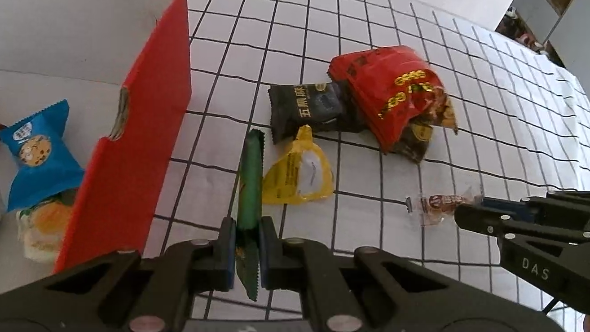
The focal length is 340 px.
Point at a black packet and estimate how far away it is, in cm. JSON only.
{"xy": [320, 106], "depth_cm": 25.8}
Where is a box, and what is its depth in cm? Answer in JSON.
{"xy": [106, 45], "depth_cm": 24.9}
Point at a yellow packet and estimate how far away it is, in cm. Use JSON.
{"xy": [300, 177], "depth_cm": 21.3}
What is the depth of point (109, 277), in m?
0.077
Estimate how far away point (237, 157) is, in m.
0.258
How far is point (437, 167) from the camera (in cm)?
26.8
